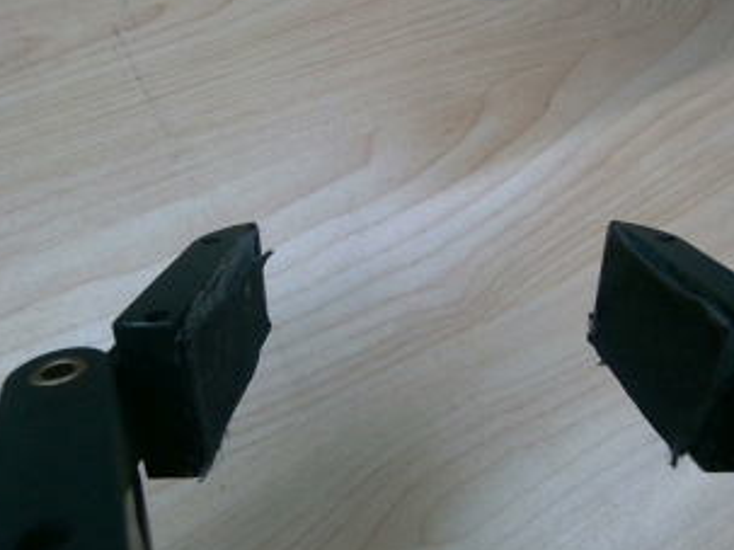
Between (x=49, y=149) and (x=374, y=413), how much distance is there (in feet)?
0.478

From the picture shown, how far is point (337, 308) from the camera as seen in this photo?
17.0 centimetres

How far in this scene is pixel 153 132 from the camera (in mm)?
196

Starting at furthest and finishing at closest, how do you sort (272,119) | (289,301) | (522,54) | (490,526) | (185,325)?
(522,54) > (272,119) > (289,301) > (490,526) > (185,325)

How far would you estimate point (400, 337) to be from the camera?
167 millimetres

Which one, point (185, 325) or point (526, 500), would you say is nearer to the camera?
point (185, 325)

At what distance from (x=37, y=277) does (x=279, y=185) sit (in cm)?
8.1

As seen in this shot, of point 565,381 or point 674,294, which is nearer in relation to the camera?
point 674,294

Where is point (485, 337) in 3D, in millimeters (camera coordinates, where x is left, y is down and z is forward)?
(-39, 20, 169)

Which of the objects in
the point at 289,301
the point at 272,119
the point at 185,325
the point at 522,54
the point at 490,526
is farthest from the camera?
the point at 522,54

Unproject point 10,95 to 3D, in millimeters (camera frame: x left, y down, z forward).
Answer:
(130, -66, 199)

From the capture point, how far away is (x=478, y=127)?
0.206 m

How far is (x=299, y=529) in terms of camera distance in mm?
142

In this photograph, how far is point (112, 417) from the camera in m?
0.064

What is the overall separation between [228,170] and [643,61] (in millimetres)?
187

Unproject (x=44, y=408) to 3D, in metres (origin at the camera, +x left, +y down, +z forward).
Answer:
(0.039, 0.016, 0.066)

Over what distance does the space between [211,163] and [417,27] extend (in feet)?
0.360

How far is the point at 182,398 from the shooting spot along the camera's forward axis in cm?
7.5

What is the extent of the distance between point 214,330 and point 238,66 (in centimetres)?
16.1

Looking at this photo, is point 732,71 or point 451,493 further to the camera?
point 732,71

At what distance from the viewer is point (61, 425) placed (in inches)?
2.49

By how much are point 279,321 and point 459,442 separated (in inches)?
2.60

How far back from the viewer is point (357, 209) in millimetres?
186
